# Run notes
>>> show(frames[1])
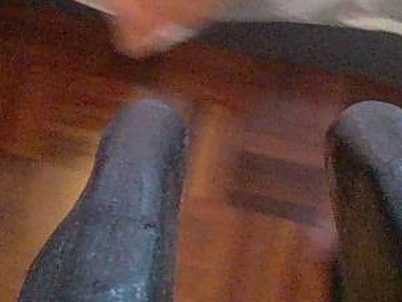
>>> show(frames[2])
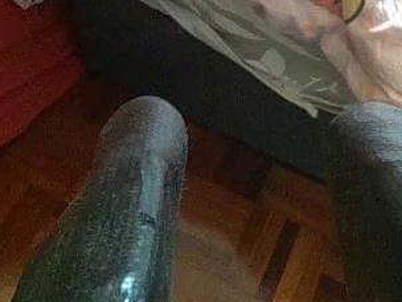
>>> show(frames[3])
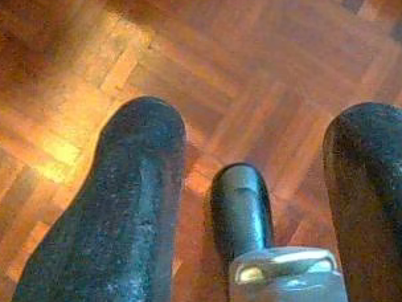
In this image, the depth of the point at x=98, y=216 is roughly 2.6 in.
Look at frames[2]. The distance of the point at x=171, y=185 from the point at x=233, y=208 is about 29.0 in.
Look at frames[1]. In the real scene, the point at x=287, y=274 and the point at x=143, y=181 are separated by 24.0 in, point to point.
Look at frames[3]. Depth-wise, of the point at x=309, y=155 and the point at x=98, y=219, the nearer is the point at x=98, y=219.
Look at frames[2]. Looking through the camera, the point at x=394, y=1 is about 18.2 in away.
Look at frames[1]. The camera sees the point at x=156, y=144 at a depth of 3.3 in.
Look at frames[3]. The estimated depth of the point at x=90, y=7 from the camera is 26.1 in.
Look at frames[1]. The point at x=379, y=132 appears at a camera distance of 3.4 in.
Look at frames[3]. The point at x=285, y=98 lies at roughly 26.2 in from the camera.
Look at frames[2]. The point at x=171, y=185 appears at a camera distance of 3.2 in.
